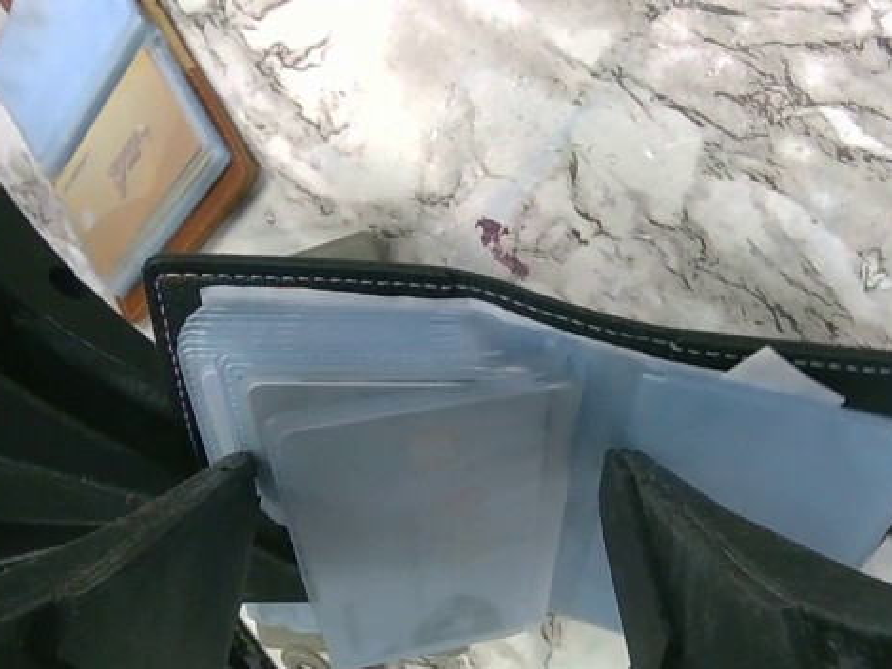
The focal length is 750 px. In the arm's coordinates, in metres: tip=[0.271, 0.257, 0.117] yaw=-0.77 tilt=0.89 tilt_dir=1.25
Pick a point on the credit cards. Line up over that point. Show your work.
Credit cards: pixel (423, 565)
Spot straight below the gripper: (437, 468)
Error right in the picture ≈ -0.009 m
Error up in the picture ≈ -0.024 m
Picture right, in the arm's axes = (cos(yaw), sin(yaw)) = (cos(-0.77), sin(-0.77)) = (0.718, -0.696)
Picture up, in the arm's axes = (-sin(yaw), cos(yaw)) = (0.696, 0.718)
Move = error right * picture right + error up * picture up = -0.009 * (0.718, -0.696) + (-0.024) * (0.696, 0.718) = (-0.023, -0.011) m
New position = tip + move = (0.271, 0.257) + (-0.023, -0.011) = (0.248, 0.246) m
Length of the move = sqrt((-0.023)^2 + (-0.011)^2) = 0.025 m
Lined up before the move (within 0.02 m)? 0.025 >= 0.02, so no
